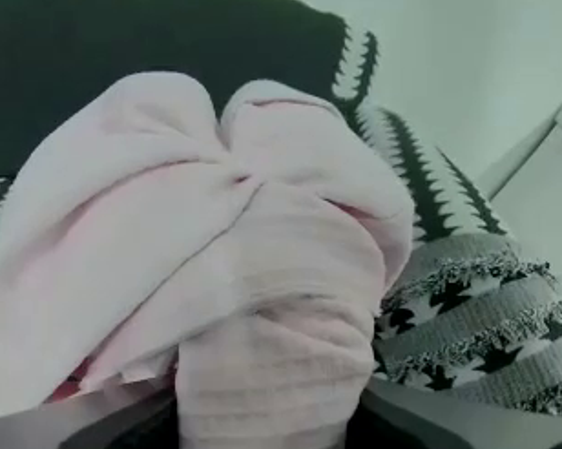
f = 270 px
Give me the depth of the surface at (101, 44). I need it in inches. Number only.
10.3

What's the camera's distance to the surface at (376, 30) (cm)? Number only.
40.5

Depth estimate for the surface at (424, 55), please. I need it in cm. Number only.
45.5

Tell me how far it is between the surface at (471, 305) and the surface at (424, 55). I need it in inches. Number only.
18.5

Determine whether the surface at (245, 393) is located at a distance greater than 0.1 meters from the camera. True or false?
False.

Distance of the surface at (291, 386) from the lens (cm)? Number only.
6.5

